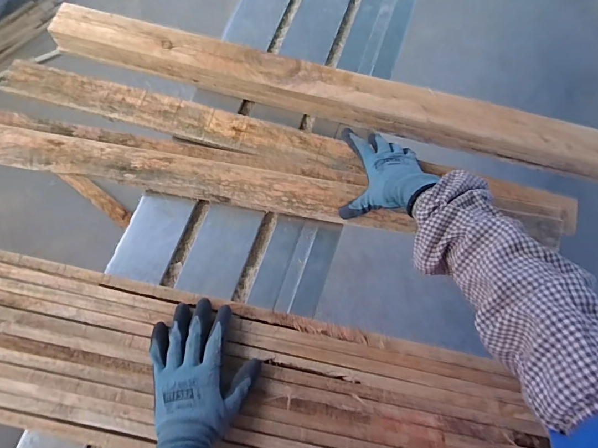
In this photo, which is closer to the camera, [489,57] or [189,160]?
[189,160]

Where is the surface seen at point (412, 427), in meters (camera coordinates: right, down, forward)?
(0.134, 0.239, 0.424)

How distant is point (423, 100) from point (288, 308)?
38.3cm

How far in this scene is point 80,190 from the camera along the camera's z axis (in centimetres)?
133.3

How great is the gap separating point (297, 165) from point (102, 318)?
34.0 cm

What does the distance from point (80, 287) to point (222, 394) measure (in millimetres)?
232

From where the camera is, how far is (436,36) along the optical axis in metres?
1.584

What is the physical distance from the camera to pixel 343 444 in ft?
1.375

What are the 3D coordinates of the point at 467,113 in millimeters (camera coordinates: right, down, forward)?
(260, -171, 557)

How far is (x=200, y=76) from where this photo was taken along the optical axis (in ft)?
1.961

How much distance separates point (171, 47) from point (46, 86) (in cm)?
21.7

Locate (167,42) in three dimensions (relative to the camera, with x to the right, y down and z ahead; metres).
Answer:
(-0.217, -0.300, 0.597)

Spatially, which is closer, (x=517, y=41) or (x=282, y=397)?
(x=282, y=397)

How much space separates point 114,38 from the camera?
0.599 meters

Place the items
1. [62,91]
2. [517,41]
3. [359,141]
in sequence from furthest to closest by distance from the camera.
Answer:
[517,41], [62,91], [359,141]

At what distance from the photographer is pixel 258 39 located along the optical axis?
2.128ft

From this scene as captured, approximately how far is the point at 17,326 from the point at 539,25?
205.1 centimetres

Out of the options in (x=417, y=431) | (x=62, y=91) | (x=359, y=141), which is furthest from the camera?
(x=62, y=91)

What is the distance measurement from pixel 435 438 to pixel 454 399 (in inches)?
1.99

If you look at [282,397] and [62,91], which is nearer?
[282,397]

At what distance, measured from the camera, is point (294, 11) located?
2.216 feet

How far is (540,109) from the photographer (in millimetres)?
1553

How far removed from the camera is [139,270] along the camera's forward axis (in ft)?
1.752
